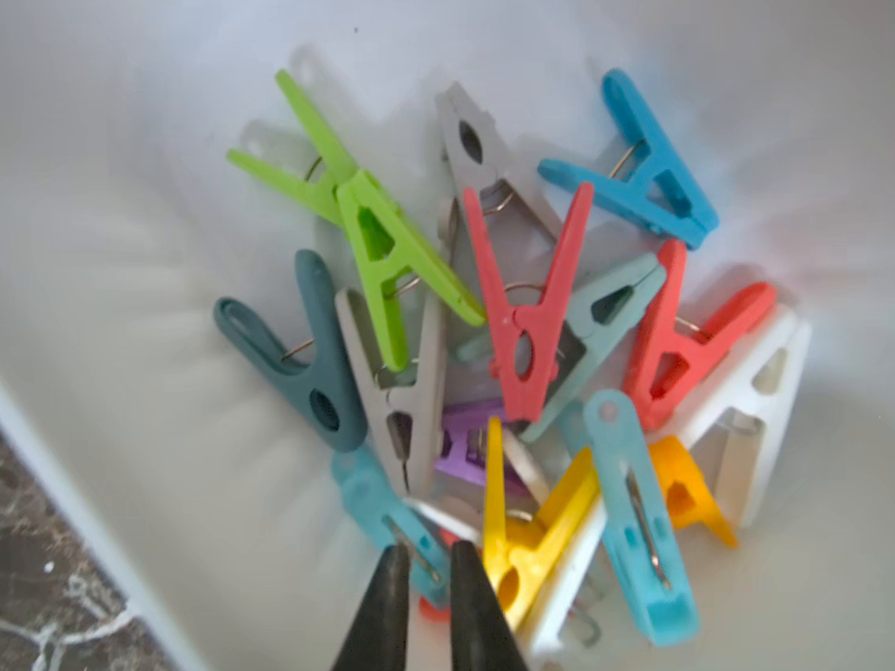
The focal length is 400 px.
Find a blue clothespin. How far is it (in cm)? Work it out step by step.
Location: (380, 512)
Edge pixels: (375, 543), (414, 513)
Span in pixels = sqrt((414 - 375)^2 + (543 - 513)^2) = 49 px
Physical span ≈ 1.5 cm
Distance = focal length * physical span / span in pixels = 400 * 1.5 / 49 = 12.2 cm
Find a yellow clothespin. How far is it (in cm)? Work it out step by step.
Location: (522, 546)
Edge pixels: (484, 522), (578, 525)
Span in pixels = sqrt((578 - 484)^2 + (525 - 522)^2) = 94 px
Physical span ≈ 2.4 cm
Distance = focal length * physical span / span in pixels = 400 * 2.4 / 94 = 10.2 cm
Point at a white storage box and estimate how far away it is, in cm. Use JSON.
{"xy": [64, 224], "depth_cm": 9.4}
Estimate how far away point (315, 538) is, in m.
0.107
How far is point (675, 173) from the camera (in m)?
0.102
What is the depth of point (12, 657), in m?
0.166
